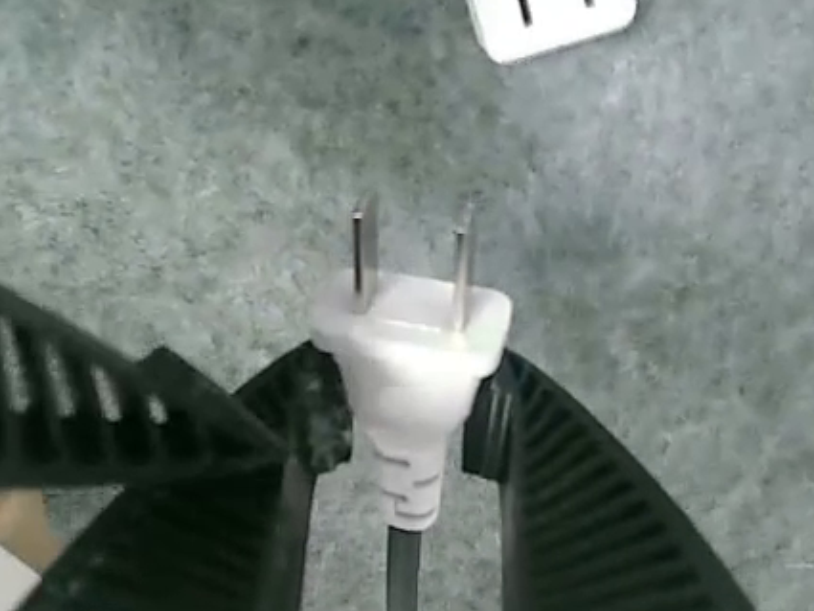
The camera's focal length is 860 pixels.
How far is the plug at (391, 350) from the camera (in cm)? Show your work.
Actual size ≈ 2.4 cm
Endpoints: (313, 318), (478, 385)
Apparent size = sqrt((478 - 313)^2 + (385 - 318)^2) = 178 px
Depth = focal length * actual size / apparent size = 860 * 2.4 / 178 = 11.6 cm
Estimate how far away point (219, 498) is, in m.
0.095
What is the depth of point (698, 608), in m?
0.083
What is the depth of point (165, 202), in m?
0.184
